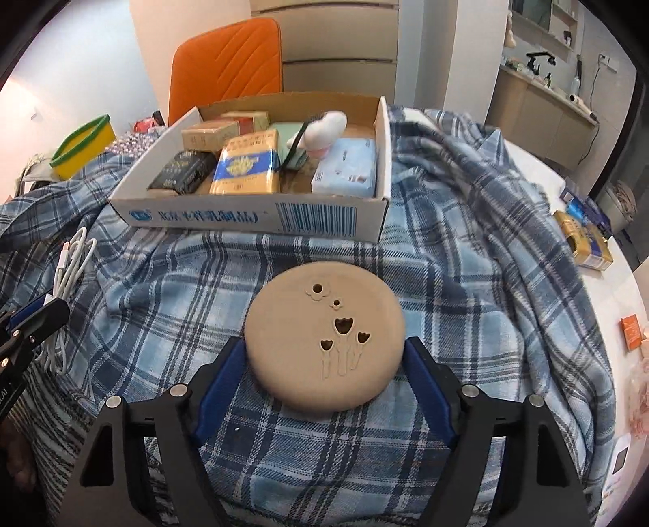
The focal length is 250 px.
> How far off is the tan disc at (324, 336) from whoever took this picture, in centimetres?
11.2 centimetres.
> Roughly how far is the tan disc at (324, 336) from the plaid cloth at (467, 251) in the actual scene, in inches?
About 4.3 inches.
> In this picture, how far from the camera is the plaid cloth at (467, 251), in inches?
I'd estimate 5.7 inches.
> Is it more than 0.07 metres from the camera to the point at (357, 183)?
yes
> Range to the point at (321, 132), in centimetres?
Roughly 15.2 centimetres.
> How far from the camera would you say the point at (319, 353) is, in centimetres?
Estimated at 10.7 centimetres.
